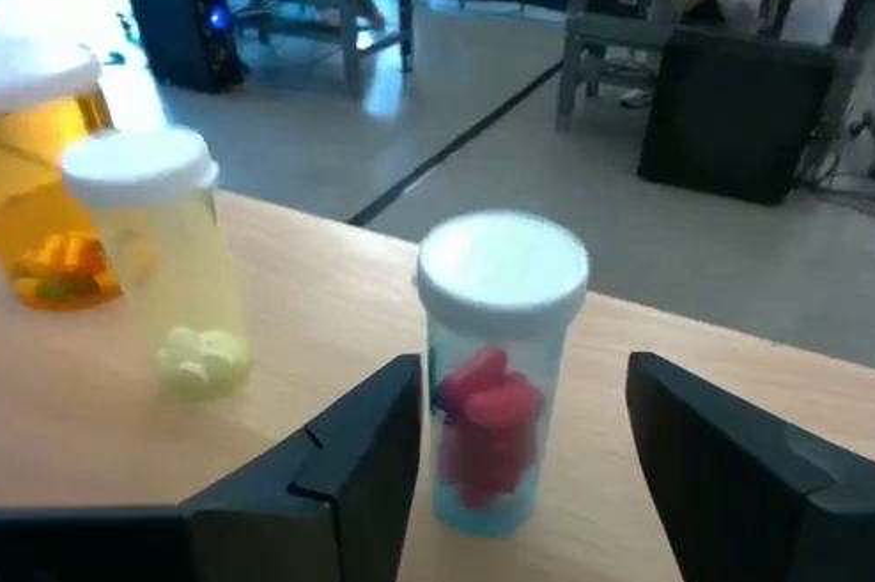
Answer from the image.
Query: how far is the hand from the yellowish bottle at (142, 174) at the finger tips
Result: The fingertips are 3.5 inches from the yellowish bottle at (142, 174).
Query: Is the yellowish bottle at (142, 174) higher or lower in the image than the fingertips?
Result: In the image, the yellowish bottle at (142, 174) appears higher than the fingertips.
